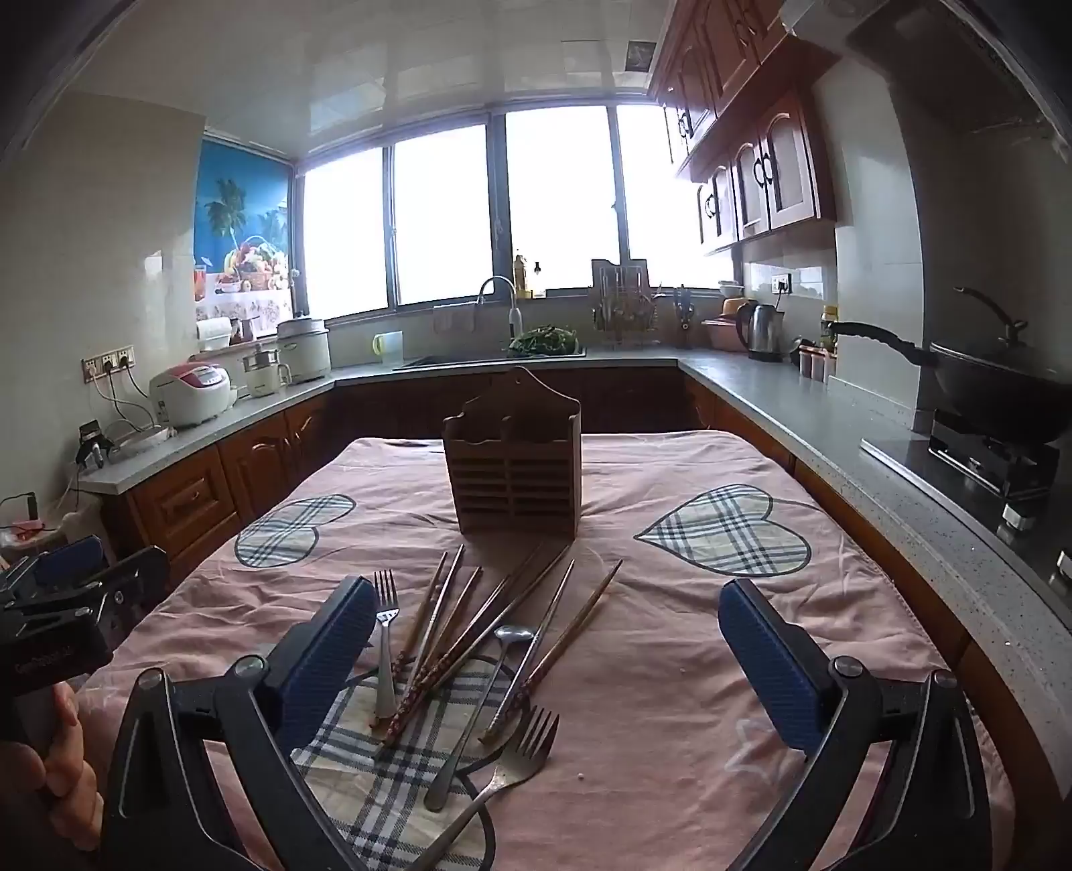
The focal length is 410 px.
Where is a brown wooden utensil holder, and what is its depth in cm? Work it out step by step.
Pixel: (511, 445)
Edges: (512, 369), (512, 530)
Size in pixels = 530 − 369 = 161 px
Actual size ≈ 18.7 cm
Depth = focal length × actual size ÷ size in pixels = 410 × 18.7 ÷ 161 = 47.6 cm
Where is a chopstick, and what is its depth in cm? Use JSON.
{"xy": [493, 730], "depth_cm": 22.4}
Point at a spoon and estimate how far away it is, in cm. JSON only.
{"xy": [508, 636], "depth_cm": 31.2}
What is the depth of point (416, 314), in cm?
201.8
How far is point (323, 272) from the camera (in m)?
2.146
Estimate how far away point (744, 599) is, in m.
0.093
